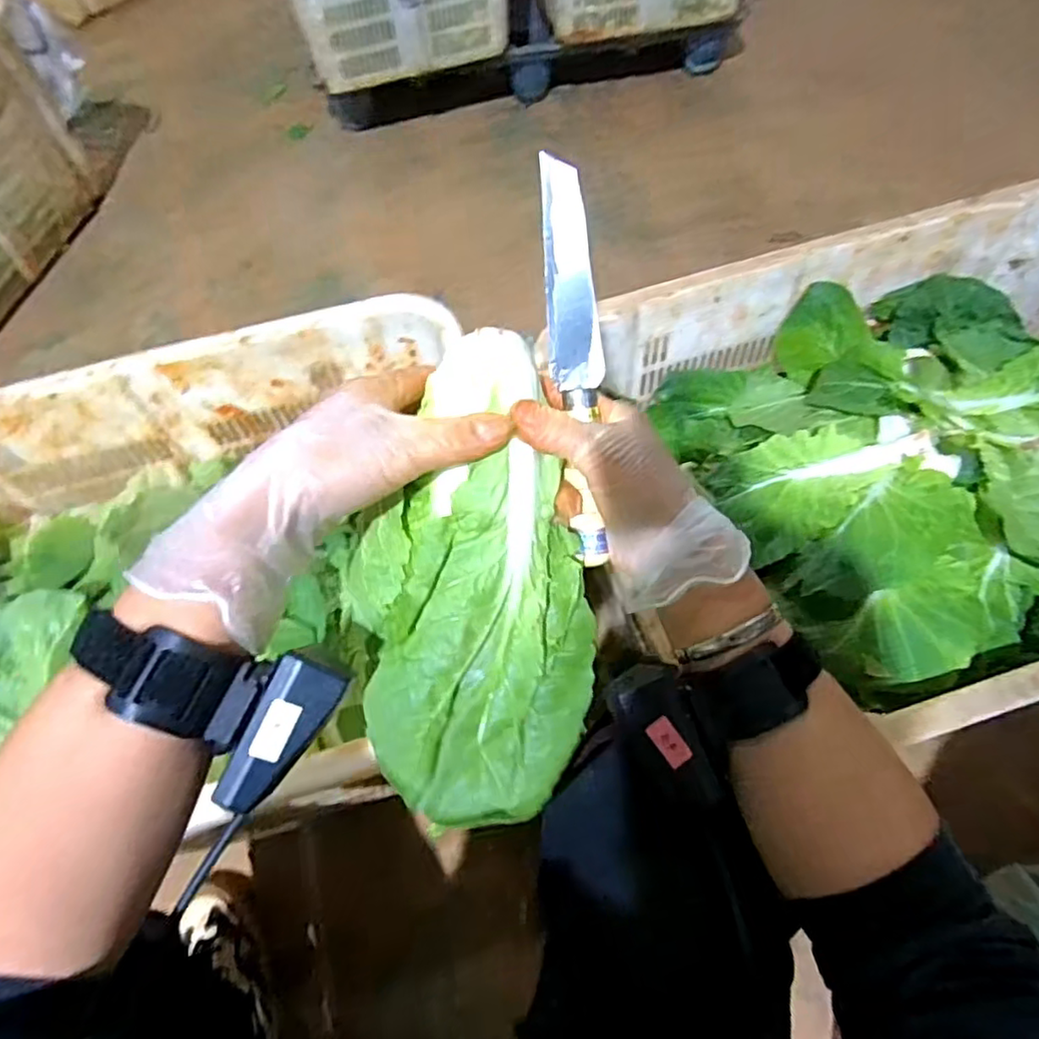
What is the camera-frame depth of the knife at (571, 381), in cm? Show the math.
Edges: (549, 154), (603, 566)
Physical size across the line of sight ~ 21.4 cm
Size in the image = sqrt((603 - 549)**2 + (566 - 154)**2) = 416 px
Focal length ~ 650 px
Depth = focal length * physical size / size in the image = 650 * 21.4 / 416 = 33.4 cm
